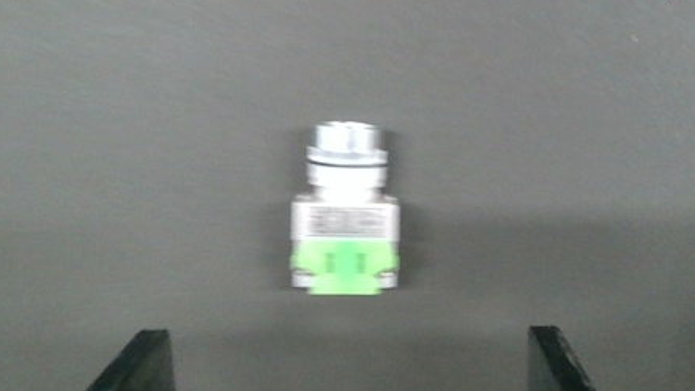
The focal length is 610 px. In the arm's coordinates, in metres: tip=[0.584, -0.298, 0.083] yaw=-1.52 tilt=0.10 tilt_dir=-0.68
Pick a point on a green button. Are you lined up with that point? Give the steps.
Green button: at (345, 227)
Spot straight below the gripper: (352, 299)
Error right in the image ≈ -0.002 m
Error up in the image ≈ 0.028 m
Image right, in the arm's axes = (cos(yaw), sin(yaw)) = (cos(-1.52), sin(-1.52)) = (0.051, -0.999)
Image up, in the arm's axes = (-sin(yaw), cos(yaw)) = (0.999, 0.051)
Move = error right × image right + error up × image up = -0.002 × (0.051, -0.999) + 0.028 × (0.999, 0.051) = (0.028, 0.003) m
New position = tip + move = (0.584, -0.298) + (0.028, 0.003) = (0.612, -0.295) m
Length of the move = √(0.028² + 0.003²) = 0.028 m
Lined up (within 0.02 m)? 0.028 ≥ 0.02, so no
